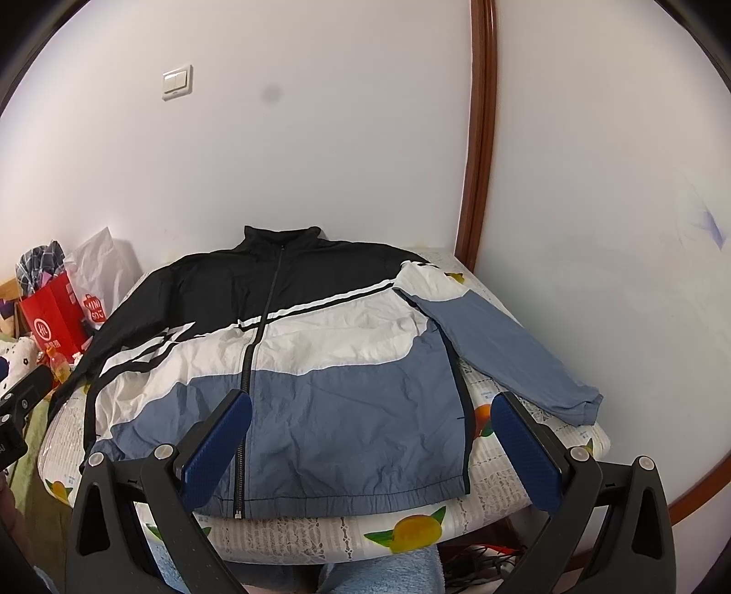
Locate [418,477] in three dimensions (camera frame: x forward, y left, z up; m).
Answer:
(0.257, -0.048, -0.174)

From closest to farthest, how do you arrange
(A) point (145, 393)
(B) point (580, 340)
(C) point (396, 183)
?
(A) point (145, 393)
(B) point (580, 340)
(C) point (396, 183)

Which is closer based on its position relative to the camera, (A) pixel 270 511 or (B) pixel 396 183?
(A) pixel 270 511

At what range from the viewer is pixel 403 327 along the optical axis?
1.567 ft

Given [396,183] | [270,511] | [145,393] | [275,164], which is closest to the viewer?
[270,511]

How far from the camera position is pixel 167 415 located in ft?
0.893

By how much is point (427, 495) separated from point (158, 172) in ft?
2.922

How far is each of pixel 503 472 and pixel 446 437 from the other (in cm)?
8.4

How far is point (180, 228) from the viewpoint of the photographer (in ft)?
2.076

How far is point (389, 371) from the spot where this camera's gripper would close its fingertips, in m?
0.268

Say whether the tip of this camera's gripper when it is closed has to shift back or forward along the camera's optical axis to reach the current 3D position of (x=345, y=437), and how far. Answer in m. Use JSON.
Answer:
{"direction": "forward", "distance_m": 0.166}

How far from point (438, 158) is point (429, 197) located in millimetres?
116

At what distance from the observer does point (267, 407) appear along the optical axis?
1.034 feet

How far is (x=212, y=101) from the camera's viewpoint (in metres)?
0.470

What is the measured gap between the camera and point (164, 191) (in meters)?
0.564

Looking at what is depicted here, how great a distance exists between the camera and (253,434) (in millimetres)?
279

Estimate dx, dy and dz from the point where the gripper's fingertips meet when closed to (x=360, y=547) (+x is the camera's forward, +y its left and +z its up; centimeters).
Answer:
(7.0, 1.3, -18.7)

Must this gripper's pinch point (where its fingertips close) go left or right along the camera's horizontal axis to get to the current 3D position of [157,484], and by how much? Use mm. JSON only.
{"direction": "left", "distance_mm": 57}

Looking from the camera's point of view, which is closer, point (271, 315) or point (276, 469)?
point (276, 469)

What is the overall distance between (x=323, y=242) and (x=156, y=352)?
485 millimetres

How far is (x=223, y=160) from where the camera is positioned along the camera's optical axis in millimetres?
569

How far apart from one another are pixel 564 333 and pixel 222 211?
0.862m

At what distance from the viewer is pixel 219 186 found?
0.604m

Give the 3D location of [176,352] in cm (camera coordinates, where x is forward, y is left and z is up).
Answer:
(36.4, 30.7, -6.6)

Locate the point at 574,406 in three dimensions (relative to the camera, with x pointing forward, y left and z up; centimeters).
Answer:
(31.9, -29.6, -14.0)

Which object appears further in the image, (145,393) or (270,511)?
(145,393)

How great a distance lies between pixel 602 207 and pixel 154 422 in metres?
0.758
